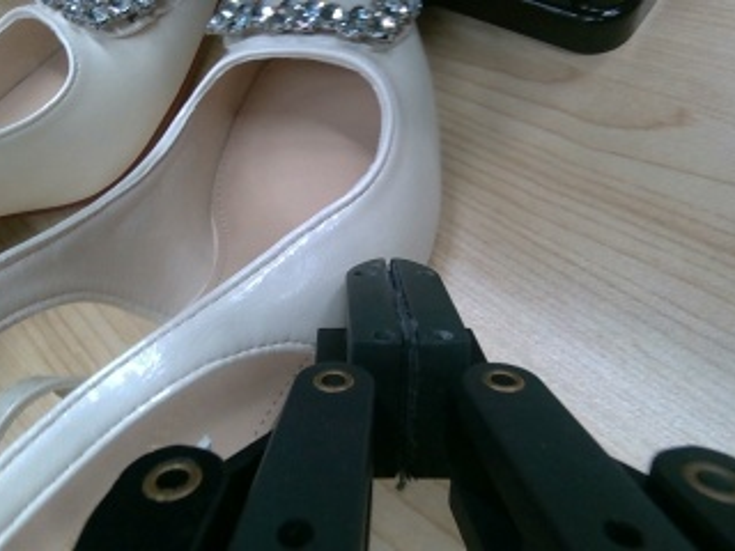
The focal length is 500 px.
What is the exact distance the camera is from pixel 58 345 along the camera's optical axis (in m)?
0.17

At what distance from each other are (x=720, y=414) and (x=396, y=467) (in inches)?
3.48

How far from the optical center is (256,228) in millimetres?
164

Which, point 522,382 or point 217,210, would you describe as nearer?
point 522,382

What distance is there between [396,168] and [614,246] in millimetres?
67

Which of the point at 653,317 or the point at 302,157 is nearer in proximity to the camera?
the point at 653,317

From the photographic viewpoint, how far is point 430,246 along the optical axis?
14.8 cm

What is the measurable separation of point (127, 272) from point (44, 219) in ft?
0.28

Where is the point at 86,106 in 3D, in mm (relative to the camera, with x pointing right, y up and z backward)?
(-90, 54, -156)

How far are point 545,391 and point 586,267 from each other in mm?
78

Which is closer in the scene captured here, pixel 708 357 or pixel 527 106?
pixel 708 357

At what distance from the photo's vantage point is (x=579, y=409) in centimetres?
12.7

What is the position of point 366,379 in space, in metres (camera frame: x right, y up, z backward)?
(0.000, -0.015, -0.071)

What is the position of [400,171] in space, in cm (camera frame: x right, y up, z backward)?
(0.8, 2.5, -11.8)

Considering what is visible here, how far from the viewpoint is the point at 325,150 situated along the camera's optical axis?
16.6cm

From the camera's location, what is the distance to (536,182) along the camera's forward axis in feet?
0.49

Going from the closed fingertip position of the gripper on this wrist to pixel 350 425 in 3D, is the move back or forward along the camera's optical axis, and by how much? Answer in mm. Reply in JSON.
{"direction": "back", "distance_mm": 50}

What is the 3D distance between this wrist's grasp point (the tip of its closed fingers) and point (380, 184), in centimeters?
2.7

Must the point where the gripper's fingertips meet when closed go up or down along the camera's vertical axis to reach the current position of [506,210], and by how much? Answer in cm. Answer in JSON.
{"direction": "up", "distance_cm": 2.6}

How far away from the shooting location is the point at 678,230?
0.446 ft

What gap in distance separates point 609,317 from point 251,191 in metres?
0.12

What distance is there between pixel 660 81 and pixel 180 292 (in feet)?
0.52

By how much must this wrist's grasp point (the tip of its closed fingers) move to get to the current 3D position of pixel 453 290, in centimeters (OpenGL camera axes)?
(2.0, 0.2, -3.2)

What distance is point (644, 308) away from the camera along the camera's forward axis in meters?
0.13

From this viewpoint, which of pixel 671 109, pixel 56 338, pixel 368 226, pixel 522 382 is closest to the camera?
pixel 522 382

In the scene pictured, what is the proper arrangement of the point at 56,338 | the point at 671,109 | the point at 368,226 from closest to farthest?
the point at 368,226
the point at 671,109
the point at 56,338

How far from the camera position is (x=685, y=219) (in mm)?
136
